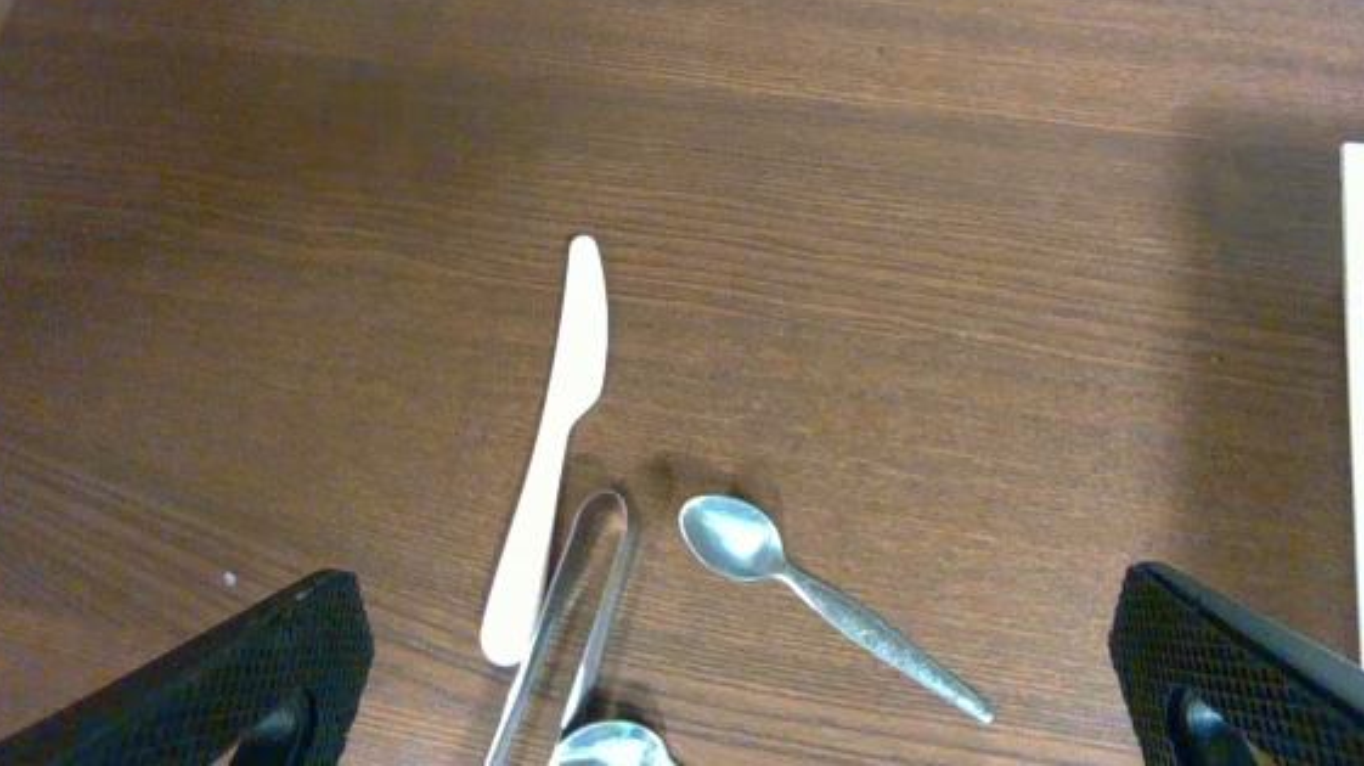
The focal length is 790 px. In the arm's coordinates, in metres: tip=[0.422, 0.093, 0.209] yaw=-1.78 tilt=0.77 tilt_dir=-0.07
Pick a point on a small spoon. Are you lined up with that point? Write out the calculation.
Small spoon: at (730, 533)
Where the gripper would land if lowered vertically: (815, 586)
Gap right in the picture ≈ -0.032 m
Gap up in the picture ≈ 0.020 m
Picture right, in the arm's axes = (cos(yaw), sin(yaw)) = (cos(-1.78), sin(-1.78)) = (-0.208, -0.978)
Picture up, in the arm's axes = (-sin(yaw), cos(yaw)) = (0.978, -0.208)
Move = gap right × picture right + gap up × picture up = -0.032 × (-0.208, -0.978) + 0.020 × (0.978, -0.208) = (0.026, 0.027) m
New position = tip + move = (0.422, 0.093) + (0.026, 0.027) = (0.448, 0.120) m
Distance to move = √(0.026² + 0.027²) = 0.037 m
Lined up (within 0.02 m)? 0.037 ≥ 0.02, so no
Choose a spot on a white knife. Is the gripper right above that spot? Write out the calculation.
White knife: at (584, 307)
Where the gripper would land if lowered vertically: (815, 586)
Gap right in the picture ≈ -0.098 m
Gap up in the picture ≈ 0.115 m
Picture right, in the arm's axes = (cos(yaw), sin(yaw)) = (cos(-1.78), sin(-1.78)) = (-0.208, -0.978)
Picture up, in the arm's axes = (-sin(yaw), cos(yaw)) = (0.978, -0.208)
Move = gap right × picture right + gap up × picture up = -0.098 × (-0.208, -0.978) + 0.115 × (0.978, -0.208) = (0.133, 0.072) m
New position = tip + move = (0.422, 0.093) + (0.133, 0.072) = (0.555, 0.165) m
Distance to move = √(0.133² + 0.072²) = 0.151 m
Lined up (within 0.02 m)? 0.151 ≥ 0.02, so no
